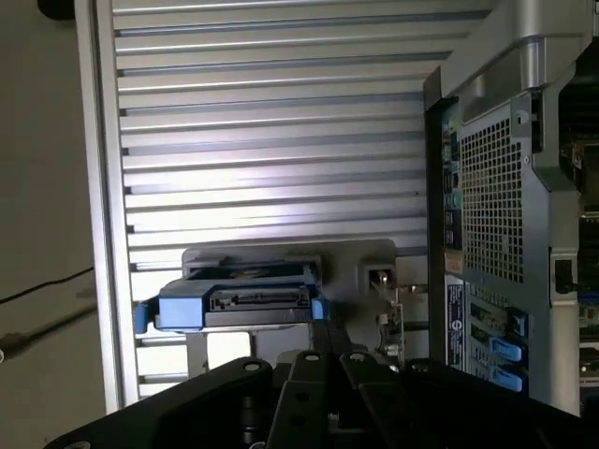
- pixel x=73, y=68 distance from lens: 1149 millimeters
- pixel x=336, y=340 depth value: 146 millimeters
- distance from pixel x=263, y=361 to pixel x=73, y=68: 1365 millimeters
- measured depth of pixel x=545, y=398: 222 millimeters
